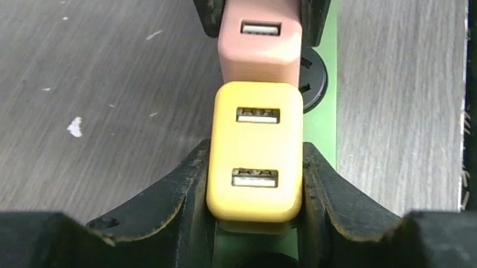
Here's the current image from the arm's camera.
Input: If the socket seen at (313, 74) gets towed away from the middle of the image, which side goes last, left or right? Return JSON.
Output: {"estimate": "left"}
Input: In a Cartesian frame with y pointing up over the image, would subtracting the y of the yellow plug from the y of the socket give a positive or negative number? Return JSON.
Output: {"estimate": "positive"}
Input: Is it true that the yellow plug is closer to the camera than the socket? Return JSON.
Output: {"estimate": "yes"}
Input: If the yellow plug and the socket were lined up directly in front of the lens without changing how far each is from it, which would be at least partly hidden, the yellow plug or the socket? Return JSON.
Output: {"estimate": "the socket"}
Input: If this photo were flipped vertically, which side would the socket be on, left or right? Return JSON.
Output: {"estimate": "right"}
